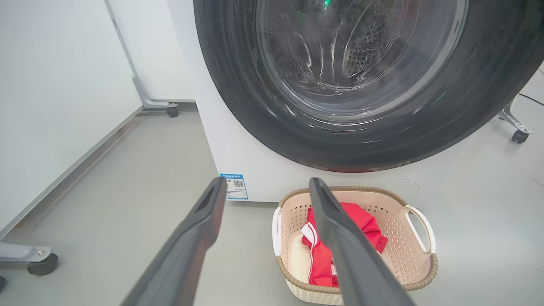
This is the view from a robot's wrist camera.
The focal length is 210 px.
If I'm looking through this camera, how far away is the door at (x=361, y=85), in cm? 40.3
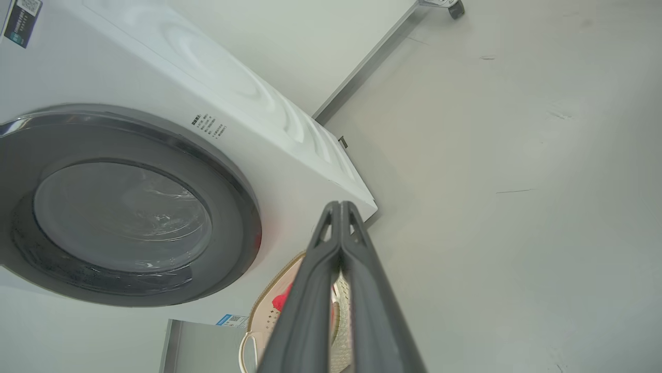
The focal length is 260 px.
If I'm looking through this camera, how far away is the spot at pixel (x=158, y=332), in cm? 102.9
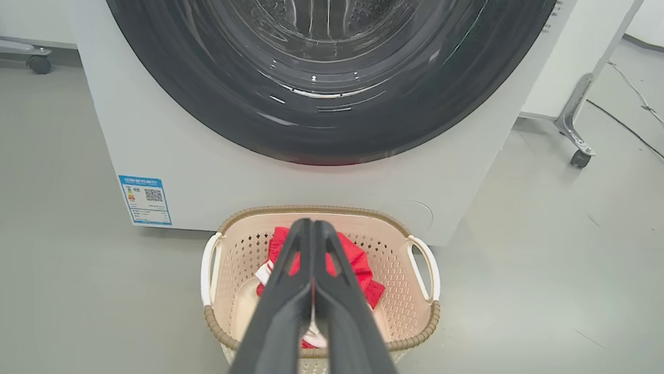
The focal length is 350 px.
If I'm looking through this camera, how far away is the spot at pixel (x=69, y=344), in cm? 45.3
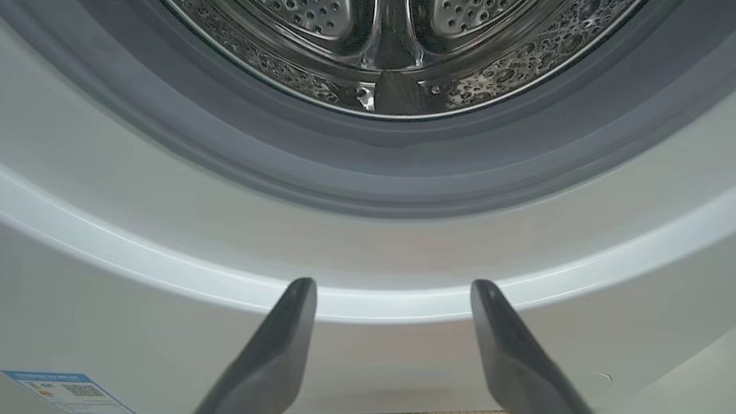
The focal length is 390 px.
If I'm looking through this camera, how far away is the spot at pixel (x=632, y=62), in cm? 16.2
